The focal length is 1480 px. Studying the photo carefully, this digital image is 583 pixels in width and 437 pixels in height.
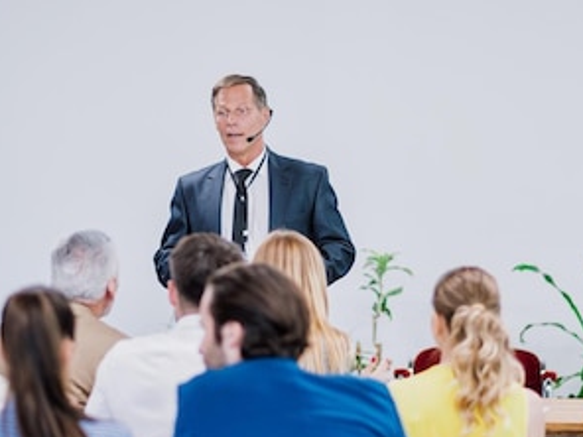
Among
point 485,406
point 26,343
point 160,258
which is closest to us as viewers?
point 26,343

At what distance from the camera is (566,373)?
728 centimetres

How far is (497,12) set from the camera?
726cm

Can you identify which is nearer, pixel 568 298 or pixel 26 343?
pixel 26 343

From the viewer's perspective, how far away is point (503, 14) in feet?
23.8

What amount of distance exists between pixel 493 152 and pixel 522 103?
279mm

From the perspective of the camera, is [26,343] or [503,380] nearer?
[26,343]

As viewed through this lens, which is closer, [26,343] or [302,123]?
[26,343]

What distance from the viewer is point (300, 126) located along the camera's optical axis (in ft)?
24.1

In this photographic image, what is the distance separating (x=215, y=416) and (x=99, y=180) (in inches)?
190

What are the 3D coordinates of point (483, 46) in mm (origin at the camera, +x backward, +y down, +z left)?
(-7268, -846, -943)

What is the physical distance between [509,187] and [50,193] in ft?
7.60

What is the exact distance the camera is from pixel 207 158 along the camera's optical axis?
7424mm

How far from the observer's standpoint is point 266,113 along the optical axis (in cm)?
573

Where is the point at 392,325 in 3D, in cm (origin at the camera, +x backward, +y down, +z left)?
(-735, 53, -51)

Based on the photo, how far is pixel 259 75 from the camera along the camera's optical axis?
24.1 feet

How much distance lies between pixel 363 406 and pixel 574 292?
456 cm

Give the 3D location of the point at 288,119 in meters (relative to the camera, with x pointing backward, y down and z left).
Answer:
(-7.35, -0.50, 0.01)

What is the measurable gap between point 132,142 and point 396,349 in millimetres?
1690

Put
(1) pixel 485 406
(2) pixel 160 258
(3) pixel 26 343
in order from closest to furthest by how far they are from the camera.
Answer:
(3) pixel 26 343 < (1) pixel 485 406 < (2) pixel 160 258

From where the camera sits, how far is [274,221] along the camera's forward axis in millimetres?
5715

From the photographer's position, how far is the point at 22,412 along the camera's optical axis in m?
2.56

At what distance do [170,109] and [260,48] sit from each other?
1.81ft
